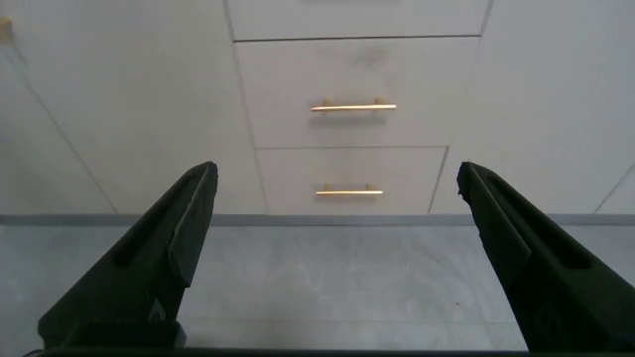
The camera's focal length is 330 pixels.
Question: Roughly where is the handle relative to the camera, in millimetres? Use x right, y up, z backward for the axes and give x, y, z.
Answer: [118, 135, -607]

